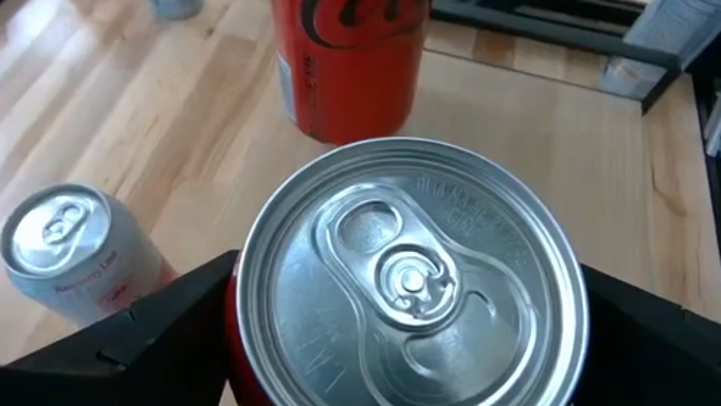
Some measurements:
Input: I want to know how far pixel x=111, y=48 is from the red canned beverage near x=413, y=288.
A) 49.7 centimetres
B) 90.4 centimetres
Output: A) 49.7 centimetres
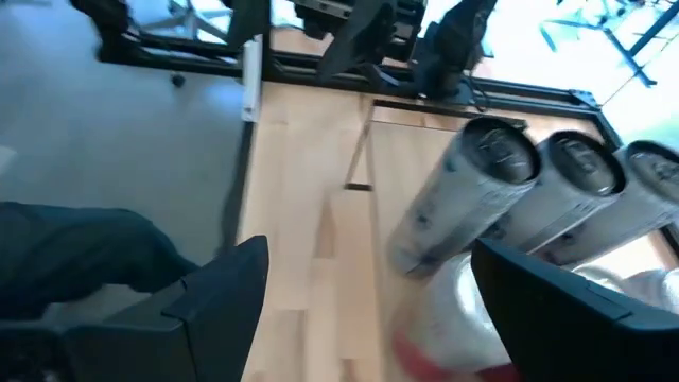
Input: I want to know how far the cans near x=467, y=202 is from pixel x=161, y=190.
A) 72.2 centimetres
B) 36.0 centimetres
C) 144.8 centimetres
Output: C) 144.8 centimetres
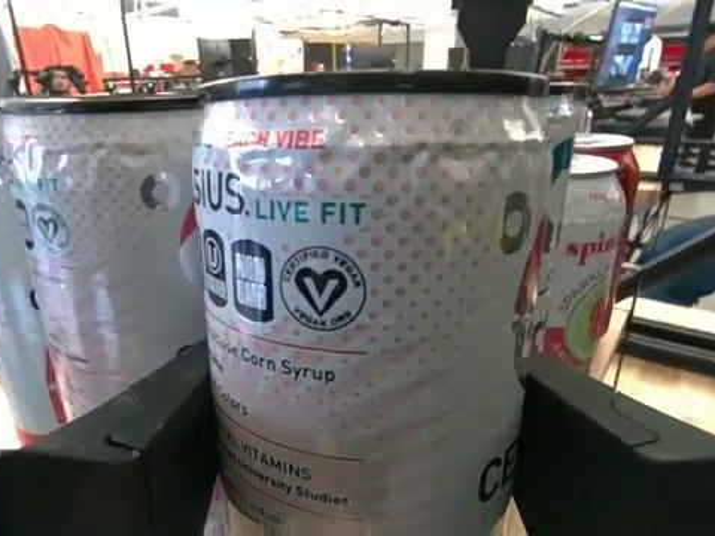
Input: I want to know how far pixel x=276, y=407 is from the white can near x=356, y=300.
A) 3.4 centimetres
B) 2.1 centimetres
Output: B) 2.1 centimetres
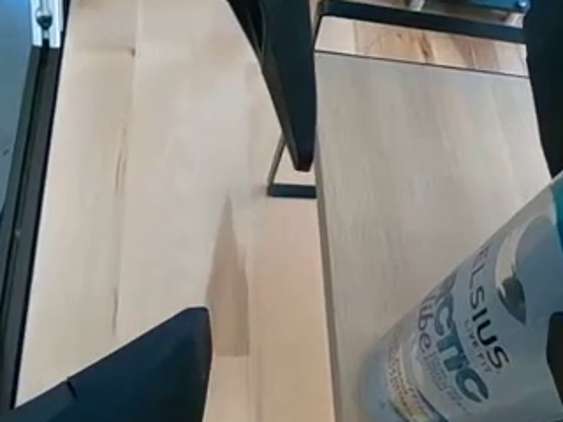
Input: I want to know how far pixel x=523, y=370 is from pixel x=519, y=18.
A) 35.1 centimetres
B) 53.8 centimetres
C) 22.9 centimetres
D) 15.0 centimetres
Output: B) 53.8 centimetres
